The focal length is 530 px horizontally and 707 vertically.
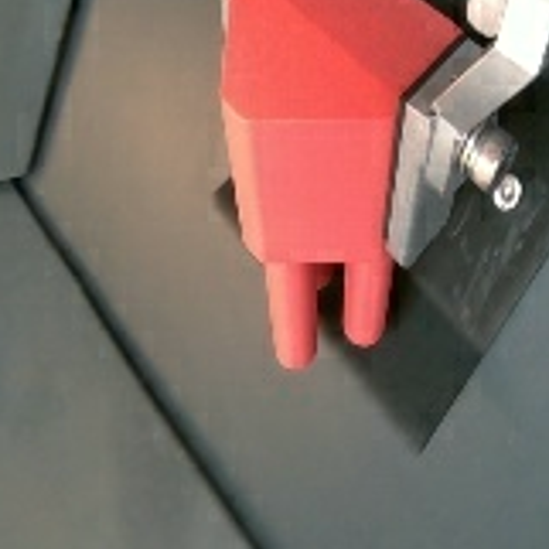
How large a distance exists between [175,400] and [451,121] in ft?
0.851

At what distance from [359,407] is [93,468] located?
0.158m

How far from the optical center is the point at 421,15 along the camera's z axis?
4.78 inches

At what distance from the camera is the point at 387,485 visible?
25.1cm

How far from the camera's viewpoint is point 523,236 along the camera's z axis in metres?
0.196

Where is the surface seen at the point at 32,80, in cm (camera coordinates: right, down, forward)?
(-15.3, -9.2, 34.1)

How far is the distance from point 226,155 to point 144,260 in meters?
0.080

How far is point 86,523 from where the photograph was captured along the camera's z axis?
0.990ft

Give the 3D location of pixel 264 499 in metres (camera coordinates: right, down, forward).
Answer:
(-0.005, 0.092, 0.294)

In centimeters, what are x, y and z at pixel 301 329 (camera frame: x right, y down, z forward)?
(0.9, 1.3, 17.6)

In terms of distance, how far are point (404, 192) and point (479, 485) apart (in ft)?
0.494

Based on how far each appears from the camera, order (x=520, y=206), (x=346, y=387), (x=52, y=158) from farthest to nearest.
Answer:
(x=52, y=158) > (x=346, y=387) > (x=520, y=206)

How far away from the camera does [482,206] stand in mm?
203

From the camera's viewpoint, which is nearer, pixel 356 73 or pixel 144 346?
pixel 356 73

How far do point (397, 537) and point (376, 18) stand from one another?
0.630ft

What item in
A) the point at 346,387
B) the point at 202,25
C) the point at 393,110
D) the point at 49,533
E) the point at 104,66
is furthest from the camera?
the point at 104,66

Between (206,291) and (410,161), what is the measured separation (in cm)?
20.4

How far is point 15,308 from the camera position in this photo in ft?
1.141

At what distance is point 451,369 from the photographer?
0.208 metres

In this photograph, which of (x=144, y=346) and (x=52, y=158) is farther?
(x=52, y=158)

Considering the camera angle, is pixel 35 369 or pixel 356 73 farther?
pixel 35 369

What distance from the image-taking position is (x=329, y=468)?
10.55 inches

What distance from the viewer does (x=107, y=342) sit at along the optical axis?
1.102 ft
